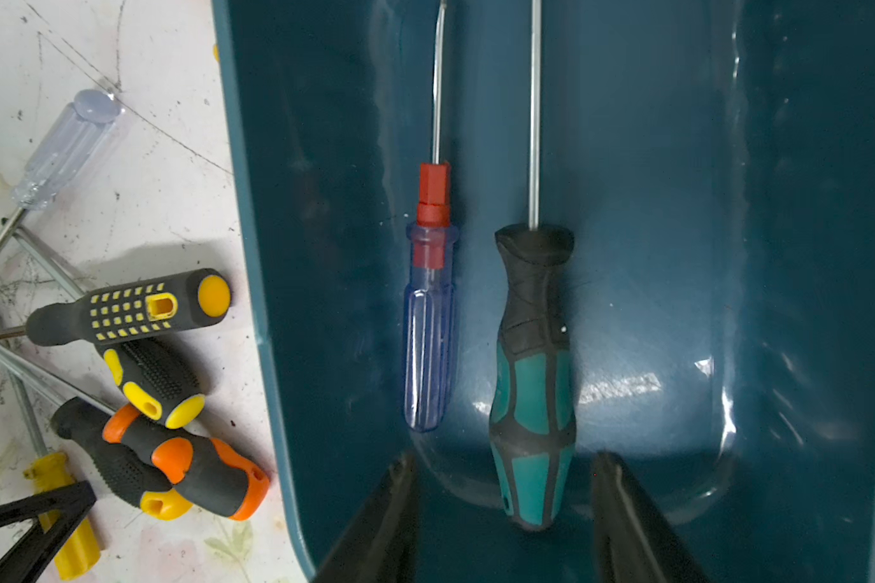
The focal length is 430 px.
hand lined up w/ the green-handled screwdriver at (x=534, y=366) to within 4cm? Answer yes or no. Answer: Yes.
In the gripper's camera frame: up or down to point at the storage box at (x=305, y=194)? Reply in plain English. Answer: That's a move up.
Would moving the gripper 10cm in its pointing direction leave it still before the storage box at (x=305, y=194)? Answer yes or no. Answer: No.
what's the forward distance to the green-handled screwdriver at (x=534, y=366) from the fingertips along the tool axis
Reply in plain English. Answer: 5.4cm ahead.
